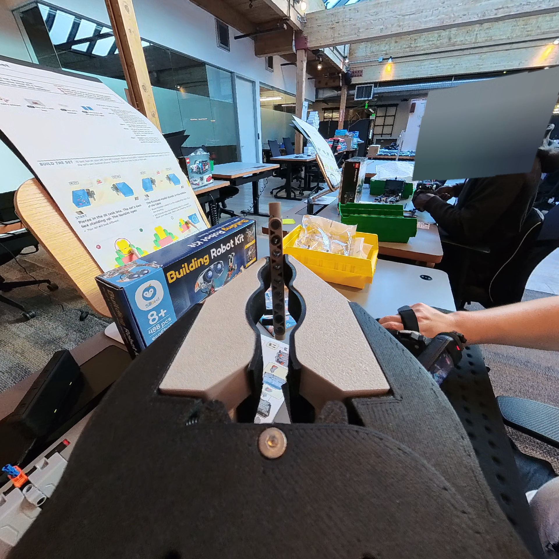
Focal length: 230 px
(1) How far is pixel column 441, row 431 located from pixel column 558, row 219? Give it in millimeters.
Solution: approx. 1494 mm
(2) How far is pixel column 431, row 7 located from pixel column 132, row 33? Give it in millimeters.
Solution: approx. 5289 mm
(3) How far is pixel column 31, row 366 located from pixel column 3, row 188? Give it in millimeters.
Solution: approx. 2910 mm
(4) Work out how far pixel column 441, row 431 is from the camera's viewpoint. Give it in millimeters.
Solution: approx. 55 mm
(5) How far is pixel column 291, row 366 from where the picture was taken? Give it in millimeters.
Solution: approx. 74 mm
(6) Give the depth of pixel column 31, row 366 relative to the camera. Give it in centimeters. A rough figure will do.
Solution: approx. 132 cm
